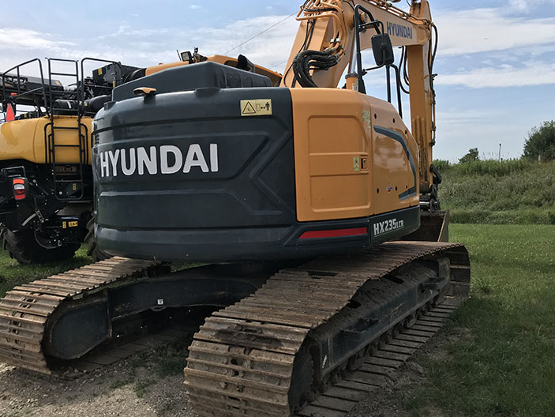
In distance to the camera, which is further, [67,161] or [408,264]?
[67,161]

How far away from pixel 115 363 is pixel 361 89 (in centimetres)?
306

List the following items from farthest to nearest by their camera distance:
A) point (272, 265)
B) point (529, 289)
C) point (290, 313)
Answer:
point (529, 289), point (272, 265), point (290, 313)

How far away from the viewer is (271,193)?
3.77 metres

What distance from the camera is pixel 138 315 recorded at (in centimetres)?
519

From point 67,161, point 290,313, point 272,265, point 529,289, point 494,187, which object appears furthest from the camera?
point 494,187

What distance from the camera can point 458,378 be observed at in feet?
13.7

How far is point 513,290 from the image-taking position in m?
6.89

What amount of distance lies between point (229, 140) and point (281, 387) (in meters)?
1.69

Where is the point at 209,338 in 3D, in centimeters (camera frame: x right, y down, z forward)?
(-41, 78, 332)

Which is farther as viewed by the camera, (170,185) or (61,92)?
(61,92)

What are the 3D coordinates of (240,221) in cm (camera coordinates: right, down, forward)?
(-25, 9, 378)

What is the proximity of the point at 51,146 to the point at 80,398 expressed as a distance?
5002 mm

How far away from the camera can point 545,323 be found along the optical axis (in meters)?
5.47

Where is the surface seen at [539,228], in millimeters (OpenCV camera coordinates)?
(7396, 568, 15364)

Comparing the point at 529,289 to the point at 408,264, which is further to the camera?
the point at 529,289

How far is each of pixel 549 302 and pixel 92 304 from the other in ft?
16.3

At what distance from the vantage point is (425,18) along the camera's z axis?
7.91 m

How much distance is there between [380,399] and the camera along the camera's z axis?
3.85 m

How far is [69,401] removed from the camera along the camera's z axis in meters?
4.02

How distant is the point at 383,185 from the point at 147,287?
2154 mm

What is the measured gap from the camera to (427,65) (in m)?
8.06

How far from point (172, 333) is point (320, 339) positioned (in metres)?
2.37
